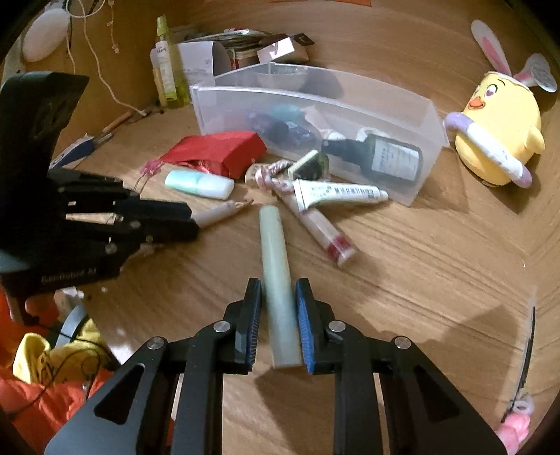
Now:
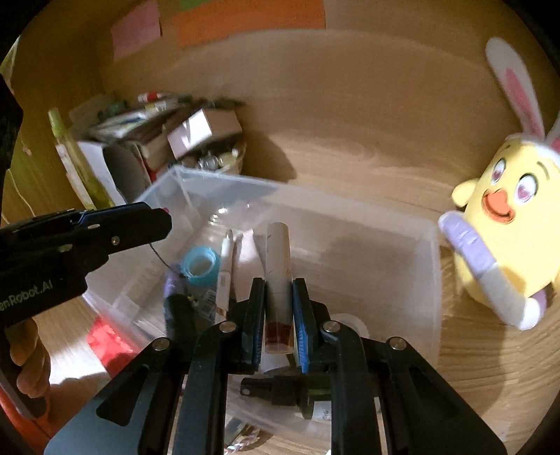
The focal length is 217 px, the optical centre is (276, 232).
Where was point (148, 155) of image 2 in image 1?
[241, 58]
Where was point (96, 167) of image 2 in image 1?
[193, 61]
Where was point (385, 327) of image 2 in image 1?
hidden
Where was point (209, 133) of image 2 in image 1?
[292, 51]
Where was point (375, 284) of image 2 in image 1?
hidden
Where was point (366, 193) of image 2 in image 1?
hidden
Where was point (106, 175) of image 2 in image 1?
[203, 65]
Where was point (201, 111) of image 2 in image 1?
[288, 37]
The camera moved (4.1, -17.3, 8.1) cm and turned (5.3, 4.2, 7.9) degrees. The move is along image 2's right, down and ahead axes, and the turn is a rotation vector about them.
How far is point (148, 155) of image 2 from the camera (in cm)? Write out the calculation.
Match in image 1: (241, 58)
Lens distortion: too large to triangulate
Estimated depth: about 23.4 cm
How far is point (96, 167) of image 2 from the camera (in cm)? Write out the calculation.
Match in image 1: (193, 61)
Lens distortion: too large to triangulate
Estimated depth: about 22.0 cm
